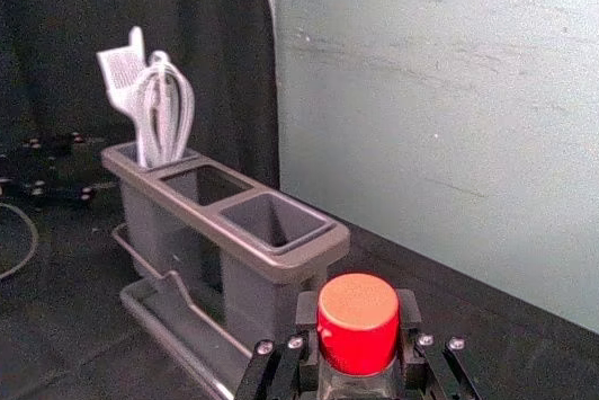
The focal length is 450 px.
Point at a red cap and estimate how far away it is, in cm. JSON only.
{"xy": [357, 312], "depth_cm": 13.7}
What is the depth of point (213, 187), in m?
0.34
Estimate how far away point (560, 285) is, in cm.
73.8
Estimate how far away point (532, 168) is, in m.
0.72
